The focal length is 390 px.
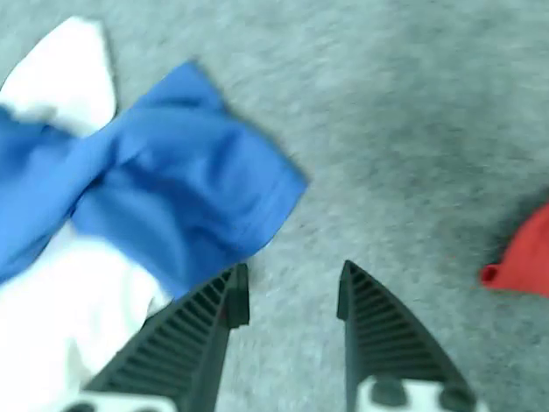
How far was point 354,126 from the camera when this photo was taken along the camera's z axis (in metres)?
0.250

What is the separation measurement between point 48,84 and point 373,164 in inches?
8.28

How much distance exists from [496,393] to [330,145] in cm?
18.3

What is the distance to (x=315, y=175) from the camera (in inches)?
9.94

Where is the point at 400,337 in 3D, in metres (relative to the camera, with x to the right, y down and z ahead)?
(0.029, 0.031, 0.093)

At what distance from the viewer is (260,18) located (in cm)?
25.6

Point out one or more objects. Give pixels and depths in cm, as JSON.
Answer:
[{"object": "white shirt", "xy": [54, 75], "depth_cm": 25.0}, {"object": "blue shirt", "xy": [169, 198], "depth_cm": 22.6}]

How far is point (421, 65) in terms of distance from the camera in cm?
24.7

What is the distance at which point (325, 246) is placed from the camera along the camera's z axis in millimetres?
253

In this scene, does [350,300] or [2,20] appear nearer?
[350,300]

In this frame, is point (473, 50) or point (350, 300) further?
point (473, 50)

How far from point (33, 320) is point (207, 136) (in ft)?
0.427

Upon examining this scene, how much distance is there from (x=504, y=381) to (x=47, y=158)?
30.3cm

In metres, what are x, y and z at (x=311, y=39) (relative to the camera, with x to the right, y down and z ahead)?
(0.023, -0.106, 0.253)

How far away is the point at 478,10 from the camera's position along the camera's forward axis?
24.4 centimetres

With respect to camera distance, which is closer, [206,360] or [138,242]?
[206,360]

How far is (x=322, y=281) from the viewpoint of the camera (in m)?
0.253

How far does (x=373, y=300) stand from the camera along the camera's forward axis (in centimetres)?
10.8
